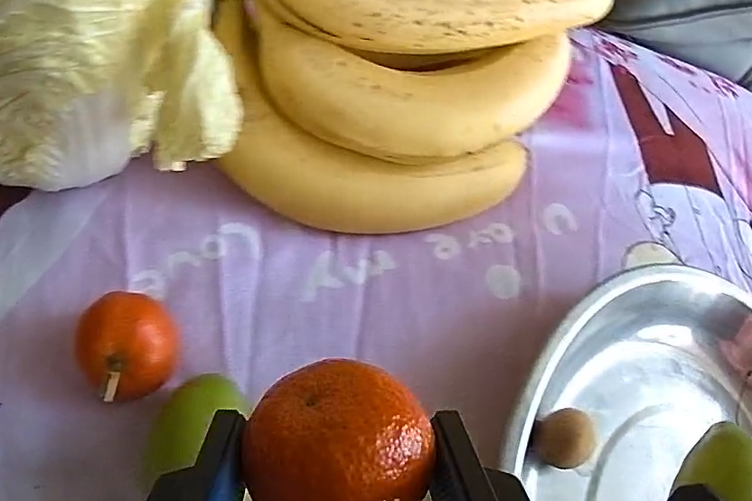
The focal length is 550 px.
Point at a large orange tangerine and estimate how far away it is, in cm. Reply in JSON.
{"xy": [340, 452], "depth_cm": 9.9}
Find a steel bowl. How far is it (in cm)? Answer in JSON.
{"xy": [643, 310], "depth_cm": 23.3}
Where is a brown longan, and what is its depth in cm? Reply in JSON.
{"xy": [568, 439], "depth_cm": 19.8}
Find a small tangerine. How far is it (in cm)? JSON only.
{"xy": [127, 344], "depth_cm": 17.2}
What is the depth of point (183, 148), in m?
0.159
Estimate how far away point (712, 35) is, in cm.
38.6
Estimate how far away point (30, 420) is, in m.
0.179
